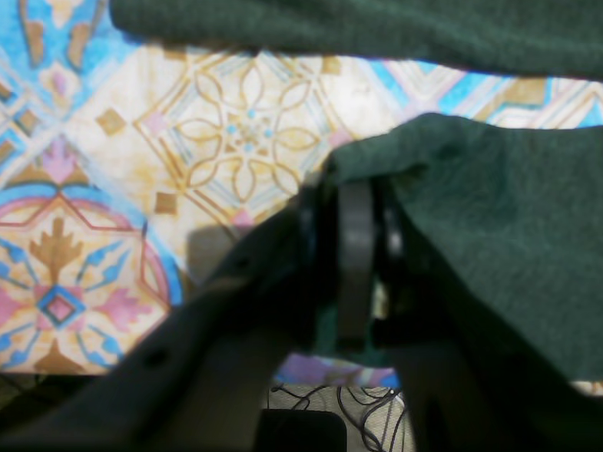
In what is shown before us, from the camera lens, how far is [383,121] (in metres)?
0.147

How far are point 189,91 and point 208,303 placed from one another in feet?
0.321

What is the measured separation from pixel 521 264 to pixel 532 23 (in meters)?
0.085

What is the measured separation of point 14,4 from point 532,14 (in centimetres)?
17.6

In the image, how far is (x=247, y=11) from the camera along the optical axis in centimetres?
13.9

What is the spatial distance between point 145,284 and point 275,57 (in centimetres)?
9.3

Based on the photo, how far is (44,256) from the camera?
0.157 meters

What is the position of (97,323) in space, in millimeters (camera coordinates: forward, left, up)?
(158, 72, -35)

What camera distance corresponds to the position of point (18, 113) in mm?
153

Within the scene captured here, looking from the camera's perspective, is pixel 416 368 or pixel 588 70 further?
pixel 588 70

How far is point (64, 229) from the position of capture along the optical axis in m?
0.156

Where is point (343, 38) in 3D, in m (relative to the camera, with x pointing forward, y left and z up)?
(0.140, -0.015, 0.063)

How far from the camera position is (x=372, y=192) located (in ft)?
0.338

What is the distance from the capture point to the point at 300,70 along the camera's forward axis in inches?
5.77

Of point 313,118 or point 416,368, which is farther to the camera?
point 313,118

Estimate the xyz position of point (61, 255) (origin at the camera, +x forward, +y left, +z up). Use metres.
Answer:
(0.157, 0.084, -0.011)

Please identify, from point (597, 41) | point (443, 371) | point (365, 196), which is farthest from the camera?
point (597, 41)

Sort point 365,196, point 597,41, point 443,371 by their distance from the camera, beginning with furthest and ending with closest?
point 597,41, point 365,196, point 443,371

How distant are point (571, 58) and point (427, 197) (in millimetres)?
74

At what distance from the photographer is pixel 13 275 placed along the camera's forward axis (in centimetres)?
15.9

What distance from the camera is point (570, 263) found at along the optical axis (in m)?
0.135

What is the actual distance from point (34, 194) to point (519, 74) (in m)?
0.177

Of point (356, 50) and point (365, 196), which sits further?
point (356, 50)
